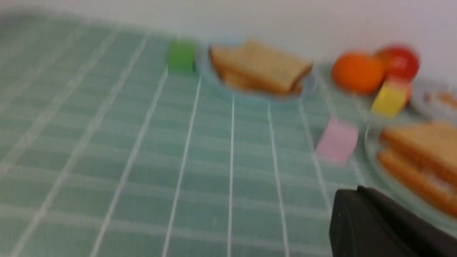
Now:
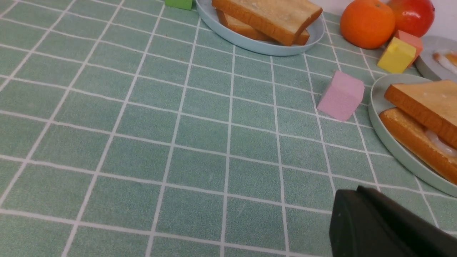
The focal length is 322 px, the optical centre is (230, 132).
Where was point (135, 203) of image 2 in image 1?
[142, 248]
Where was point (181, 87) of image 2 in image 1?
[184, 139]
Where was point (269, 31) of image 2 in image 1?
[264, 86]
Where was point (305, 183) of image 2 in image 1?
[307, 223]
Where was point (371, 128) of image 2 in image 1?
[368, 168]
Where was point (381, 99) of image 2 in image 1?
[375, 143]
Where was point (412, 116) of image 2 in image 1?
[406, 155]
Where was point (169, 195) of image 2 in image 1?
[175, 238]
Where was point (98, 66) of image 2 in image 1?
[108, 125]
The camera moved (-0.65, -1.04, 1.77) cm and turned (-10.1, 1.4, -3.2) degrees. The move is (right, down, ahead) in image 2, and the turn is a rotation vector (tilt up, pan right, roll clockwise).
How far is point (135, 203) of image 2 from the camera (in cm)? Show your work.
In image 1: (142, 248)
Lens distortion: small
Without the rotation = (142, 248) rotated by (10.1, -1.4, 3.2) degrees = (133, 183)
Disparity in y = 183 - 203 = -20 px
Pixels from centre = 183 - 132 = 51 px
Depth = (focal length * move down - pixels from centre * move ahead) / disparity = (322 * (-1.04) - 51 * 1.77) / (-20) = (-334.88 - 90.27) / (-20) = -425.15 / (-20) = 21.3 cm
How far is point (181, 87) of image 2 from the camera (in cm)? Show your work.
In image 1: (184, 139)
Lens distortion: small
Without the rotation = (184, 139) rotated by (10.1, -1.4, 3.2) degrees = (177, 79)
Disparity in y = 79 - 87 = -8 px, too small to triangulate
Estimated depth: about 30.2 cm
